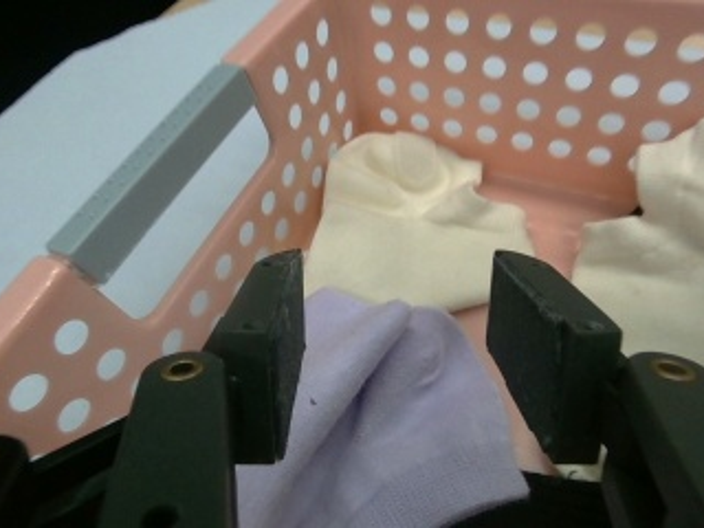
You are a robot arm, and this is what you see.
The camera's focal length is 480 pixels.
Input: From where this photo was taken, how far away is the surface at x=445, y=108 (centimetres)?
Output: around 19.5 cm
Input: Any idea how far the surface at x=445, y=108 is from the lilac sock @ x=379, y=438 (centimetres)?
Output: around 13.3 cm
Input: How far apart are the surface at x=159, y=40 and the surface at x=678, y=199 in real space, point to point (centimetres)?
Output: around 33.5 cm
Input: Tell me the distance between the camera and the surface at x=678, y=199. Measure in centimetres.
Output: around 14.7 cm
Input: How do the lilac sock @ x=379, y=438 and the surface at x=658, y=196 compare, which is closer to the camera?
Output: the lilac sock @ x=379, y=438
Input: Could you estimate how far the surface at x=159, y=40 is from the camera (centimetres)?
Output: around 33.8 cm
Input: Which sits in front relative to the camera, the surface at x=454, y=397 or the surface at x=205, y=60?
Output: the surface at x=454, y=397
